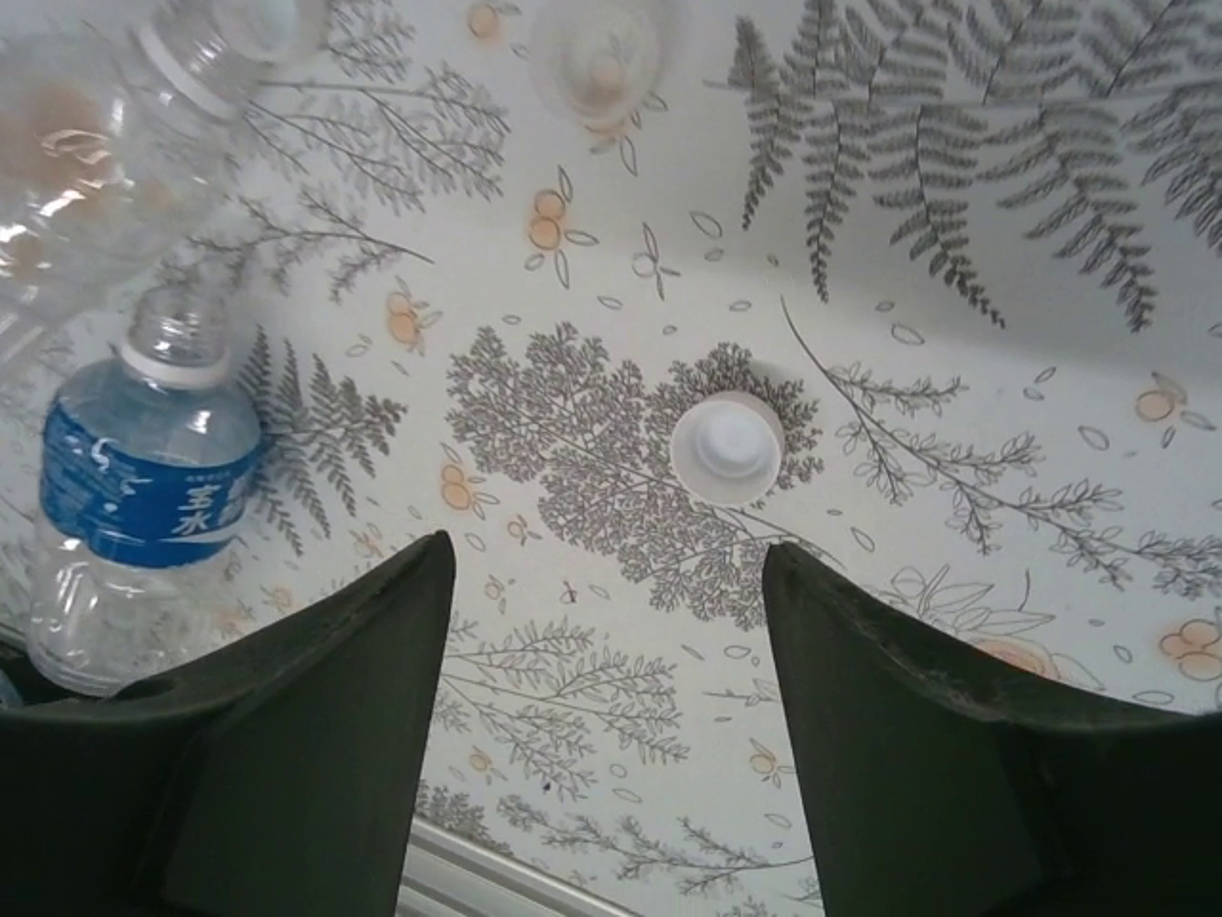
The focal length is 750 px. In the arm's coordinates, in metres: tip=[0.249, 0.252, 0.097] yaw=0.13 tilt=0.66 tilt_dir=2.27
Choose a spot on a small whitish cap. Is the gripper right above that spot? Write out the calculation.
Small whitish cap: pixel (726, 446)
Where the gripper would land: (711, 444)
Offset right in the image: about 0.005 m
Offset up in the image: about 0.000 m
Image right, in the arm's axes = (cos(yaw), sin(yaw)) = (cos(0.13), sin(0.13)) = (0.992, 0.130)
Image up, in the arm's axes = (-sin(yaw), cos(yaw)) = (-0.130, 0.992)
Move = offset right * image right + offset up * image up = 0.005 * (0.992, 0.130) + 0.000 * (-0.130, 0.992) = (0.005, 0.001) m
New position = tip + move = (0.249, 0.252) + (0.005, 0.001) = (0.254, 0.253) m
Length of the move = sqrt(0.005^2 + 0.001^2) = 0.005 m
Lined up (within 0.02 m)? 0.005 < 0.02, so yes
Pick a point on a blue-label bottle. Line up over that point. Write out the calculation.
Blue-label bottle: pixel (144, 488)
Where the gripper would land: (711, 444)
Offset right in the image: about -0.169 m
Offset up in the image: about -0.019 m
Image right, in the arm's axes = (cos(yaw), sin(yaw)) = (cos(0.13), sin(0.13)) = (0.992, 0.130)
Image up, in the arm's axes = (-sin(yaw), cos(yaw)) = (-0.130, 0.992)
Move = offset right * image right + offset up * image up = -0.169 * (0.992, 0.130) + (-0.019) * (-0.130, 0.992) = (-0.165, -0.041) m
New position = tip + move = (0.249, 0.252) + (-0.165, -0.041) = (0.084, 0.211) m
Length of the move = sqrt((-0.165)^2 + (-0.041)^2) = 0.170 m
Lined up to begin with (within 0.02 m)? 0.170 >= 0.02, so no
